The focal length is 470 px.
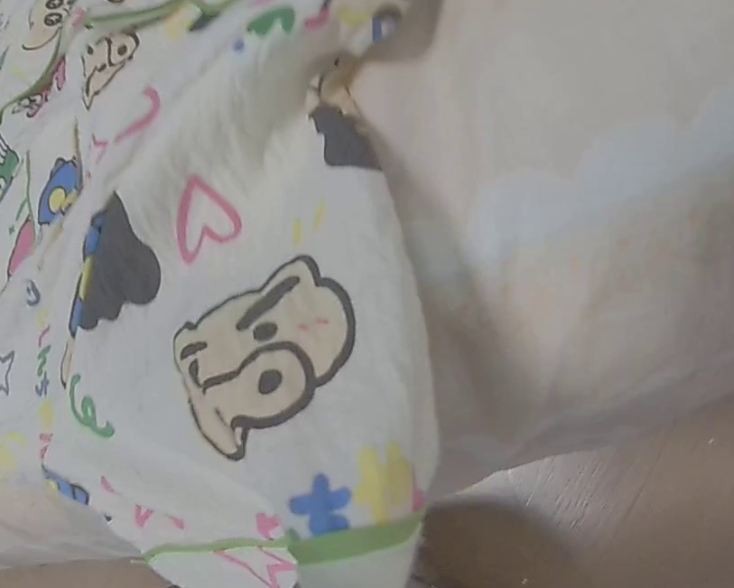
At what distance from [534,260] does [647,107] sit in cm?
4.2

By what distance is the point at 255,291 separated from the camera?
95 mm

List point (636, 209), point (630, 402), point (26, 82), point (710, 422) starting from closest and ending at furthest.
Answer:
point (636, 209) → point (630, 402) → point (26, 82) → point (710, 422)

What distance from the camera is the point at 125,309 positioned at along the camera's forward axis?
0.115 metres

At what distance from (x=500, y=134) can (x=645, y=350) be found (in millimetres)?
61

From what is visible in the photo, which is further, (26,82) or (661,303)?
(26,82)

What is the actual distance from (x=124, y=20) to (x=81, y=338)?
0.142 meters

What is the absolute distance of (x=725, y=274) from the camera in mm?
91

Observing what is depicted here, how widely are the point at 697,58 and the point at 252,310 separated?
0.112 m

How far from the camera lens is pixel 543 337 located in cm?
10.4

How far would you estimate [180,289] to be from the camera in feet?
0.352

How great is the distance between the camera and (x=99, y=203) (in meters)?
0.121

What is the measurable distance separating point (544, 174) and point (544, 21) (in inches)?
1.59

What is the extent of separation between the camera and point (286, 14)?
4.19 inches

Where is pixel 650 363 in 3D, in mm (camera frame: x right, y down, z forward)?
(70, 16, 105)

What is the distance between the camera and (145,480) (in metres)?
0.105

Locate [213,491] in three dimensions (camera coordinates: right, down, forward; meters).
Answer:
(-0.034, 0.044, 0.096)

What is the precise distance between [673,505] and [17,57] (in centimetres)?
66.3

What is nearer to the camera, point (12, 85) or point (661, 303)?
point (661, 303)

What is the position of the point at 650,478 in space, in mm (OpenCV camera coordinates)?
(295, 184, 422)

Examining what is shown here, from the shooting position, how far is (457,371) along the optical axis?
0.108m

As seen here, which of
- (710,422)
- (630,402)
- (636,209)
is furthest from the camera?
(710,422)

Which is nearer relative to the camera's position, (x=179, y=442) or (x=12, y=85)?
(x=179, y=442)
